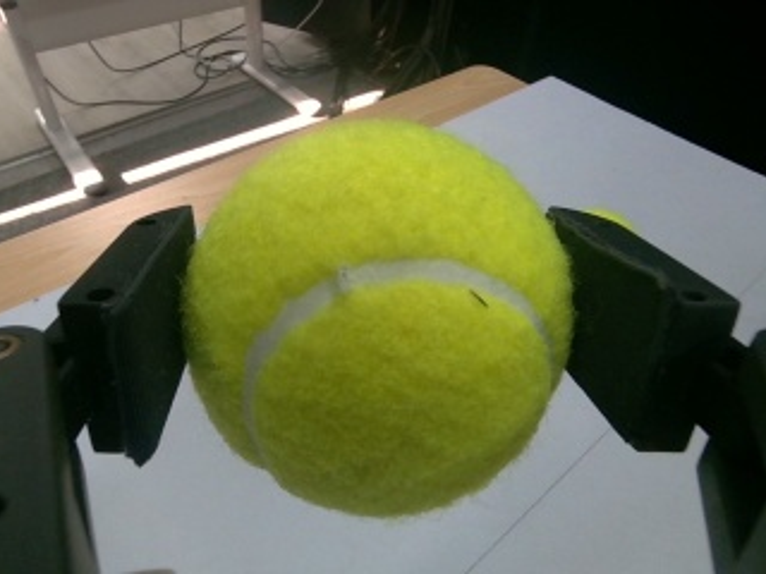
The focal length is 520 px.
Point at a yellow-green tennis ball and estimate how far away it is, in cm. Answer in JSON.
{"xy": [379, 288], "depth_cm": 7.3}
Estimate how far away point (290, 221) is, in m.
0.079
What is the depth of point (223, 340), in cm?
8.6
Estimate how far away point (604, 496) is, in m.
0.276
